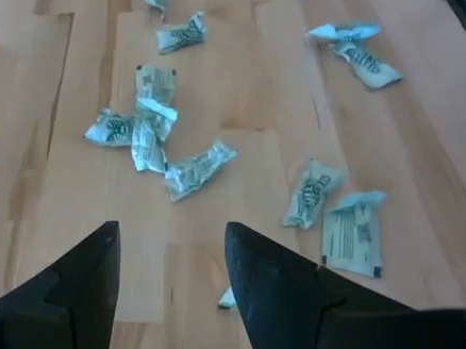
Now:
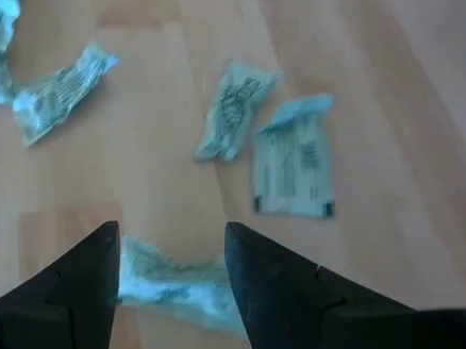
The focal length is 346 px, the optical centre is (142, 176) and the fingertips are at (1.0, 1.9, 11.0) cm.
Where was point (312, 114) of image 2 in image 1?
[367, 204]
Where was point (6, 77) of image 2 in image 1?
[163, 157]
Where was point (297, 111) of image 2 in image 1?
[357, 200]
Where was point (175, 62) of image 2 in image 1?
[271, 157]
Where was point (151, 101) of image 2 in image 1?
[255, 182]
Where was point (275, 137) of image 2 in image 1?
[339, 217]
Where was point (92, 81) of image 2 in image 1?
[218, 165]
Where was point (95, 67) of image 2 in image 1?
[221, 157]
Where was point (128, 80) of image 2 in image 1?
[241, 166]
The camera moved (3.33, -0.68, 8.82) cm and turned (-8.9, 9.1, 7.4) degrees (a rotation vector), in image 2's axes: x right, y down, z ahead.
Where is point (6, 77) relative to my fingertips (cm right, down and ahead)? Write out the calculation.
Same point in image 1: (163, 157)
Lens distortion: small
Without the rotation = (163, 157) rotated by (8.9, -9.1, -7.4) degrees = (102, 103)
Shift in x = 102 - 6 = 96 px
Pixels from centre = 102 - 142 = -40 px
Depth = (focal length · move right - pixels from centre · move ahead) / shift = (346 · 3.33 - (-40) · 8.82) / 96 = (1152.18 - (-352.8)) / 96 = 1504.98 / 96 = 15.7 cm
Right of the camera = (x - centre x) · depth / focal length = (6 - 142) · 15.7 / 346 = -6.2 cm
Down from the camera = (y - centre y) · depth / focal length = (77 - 176) · 15.7 / 346 = -4.5 cm
From the fingertips = (right, down, depth) - fingertips = (-6.2, -4.5, 15.7) - (1.0, 1.9, 11.0) = (-7.2, -6.4, 4.7) cm
Between the fingers? no
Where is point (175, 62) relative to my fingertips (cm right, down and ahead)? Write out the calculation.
Same point in image 1: (271, 157)
Lens distortion: small
Without the rotation = (271, 157) rotated by (8.9, -9.1, -7.4) degrees = (207, 91)
Shift in x = 207 - 175 = 32 px
Pixels from centre = 207 - 142 = 65 px
Depth = (focal length · move right - pixels from centre · move ahead) / shift = (346 · 3.33 - 65 · 8.82) / 32 = (1152.18 - 573.3) / 32 = 578.88 / 32 = 18.1 cm
Right of the camera = (x - centre x) · depth / focal length = (175 - 142) · 18.1 / 346 = 1.7 cm
Down from the camera = (y - centre y) · depth / focal length = (62 - 176) · 18.1 / 346 = -6.0 cm
From the fingertips = (right, down, depth) - fingertips = (1.7, -6.0, 18.1) - (1.0, 1.9, 11.0) = (0.7, -7.9, 7.1) cm
Between the fingers? no
